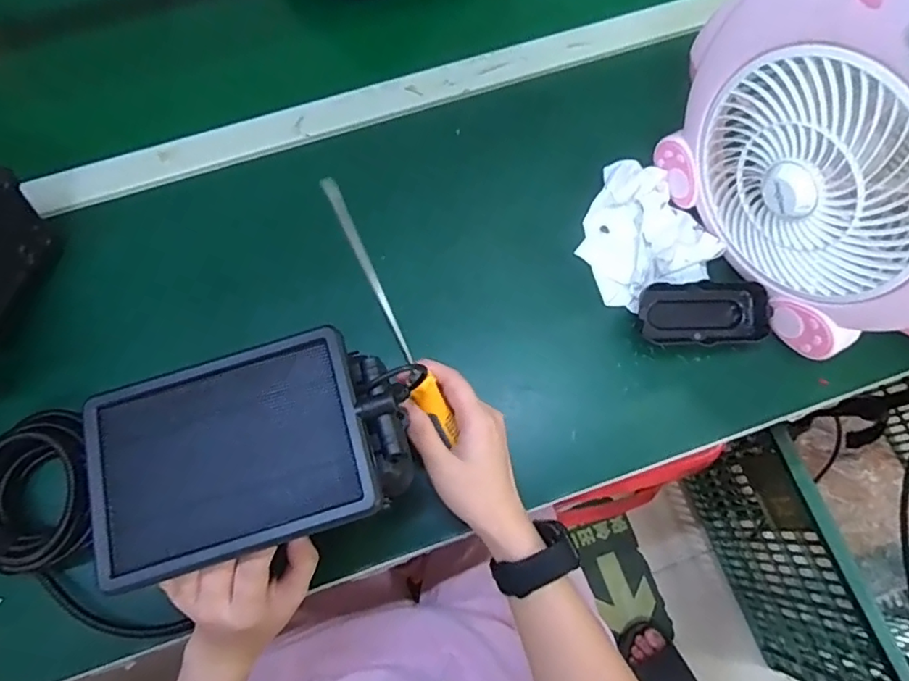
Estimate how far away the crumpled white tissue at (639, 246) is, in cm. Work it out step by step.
Opposite edges: (609, 164), (680, 284)
True span ≈ 12.9 cm
Apparent span = sqrt((680 - 609)^2 + (284 - 164)^2) = 139 px
Focal length ≈ 560 px
Distance from the camera = focal length * true span / apparent span = 560 * 12.9 / 139 = 52.0 cm
